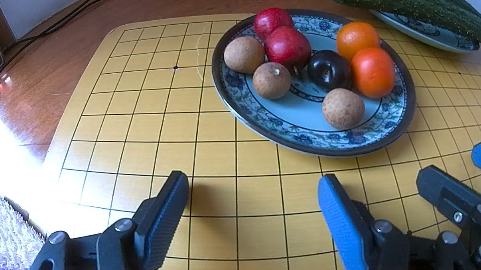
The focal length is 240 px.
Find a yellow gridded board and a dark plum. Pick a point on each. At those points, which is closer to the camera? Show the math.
Yellow gridded board: at (222, 260), depth: about 10.0 cm
Dark plum: at (328, 69), depth: about 14.5 cm
Depths: 10.0 < 14.5
Closer to the camera: yellow gridded board
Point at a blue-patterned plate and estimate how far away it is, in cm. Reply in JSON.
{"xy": [302, 145], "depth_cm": 12.3}
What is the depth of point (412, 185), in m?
0.12
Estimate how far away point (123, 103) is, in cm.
15.9
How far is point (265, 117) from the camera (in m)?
0.14
